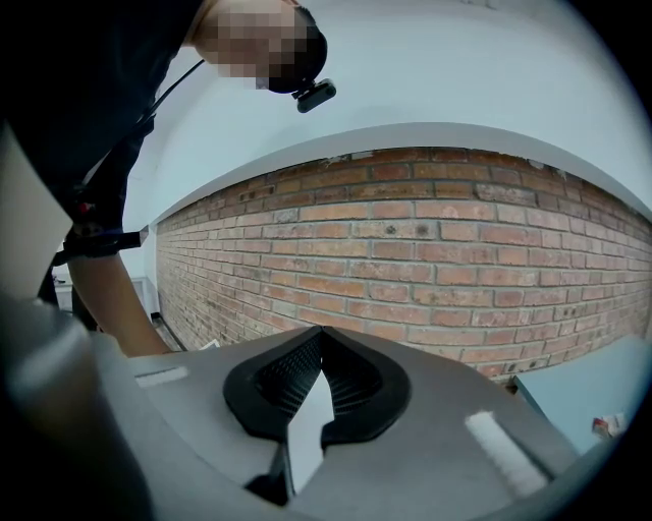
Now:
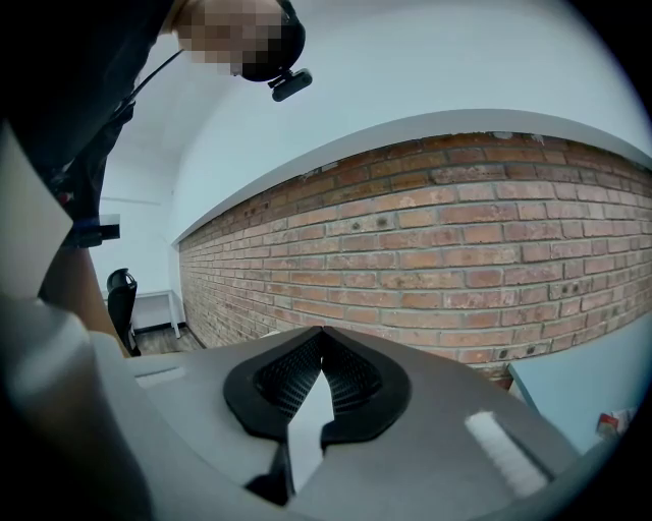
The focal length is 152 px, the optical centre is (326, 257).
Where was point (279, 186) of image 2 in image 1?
[292, 169]
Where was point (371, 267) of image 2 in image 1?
[404, 279]
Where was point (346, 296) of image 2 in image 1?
[370, 309]
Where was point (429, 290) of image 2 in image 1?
[461, 308]
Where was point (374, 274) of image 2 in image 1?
[406, 287]
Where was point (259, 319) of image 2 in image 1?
[250, 324]
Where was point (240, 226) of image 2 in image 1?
[234, 211]
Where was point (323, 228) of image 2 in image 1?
[348, 227]
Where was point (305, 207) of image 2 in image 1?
[325, 197]
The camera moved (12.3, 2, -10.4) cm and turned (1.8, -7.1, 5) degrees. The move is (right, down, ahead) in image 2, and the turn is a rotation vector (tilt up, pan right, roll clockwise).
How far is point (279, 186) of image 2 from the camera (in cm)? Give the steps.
Match in image 1: (292, 169)
Lens distortion: too large to triangulate
Depth ≈ 64.4 cm
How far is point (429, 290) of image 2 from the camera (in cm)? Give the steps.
Match in image 1: (461, 308)
Lens distortion: too large to triangulate
Depth ≈ 37.5 cm
